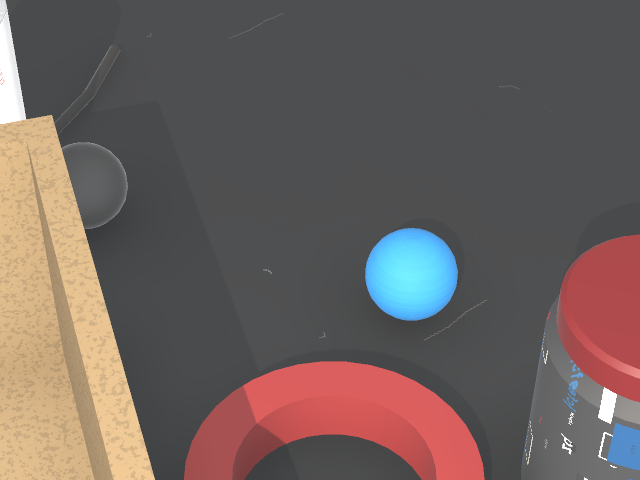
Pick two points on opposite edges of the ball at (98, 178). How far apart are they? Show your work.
Actual size ≈ 3.6 cm
Opposite edges: (88, 143), (110, 219)
Apparent size = √((110 - 88)² + (219 - 143)²) = 79 px
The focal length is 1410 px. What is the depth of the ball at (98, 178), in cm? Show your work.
Distance = focal length × actual size / apparent size = 1410 × 3.6 / 79 = 64.3 cm
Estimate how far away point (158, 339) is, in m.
0.60
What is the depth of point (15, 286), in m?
0.56
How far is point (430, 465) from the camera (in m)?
0.54
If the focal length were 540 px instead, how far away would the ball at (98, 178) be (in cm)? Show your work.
Distance = focal length × actual size / apparent size = 540 × 3.6 / 79 = 24.6 cm
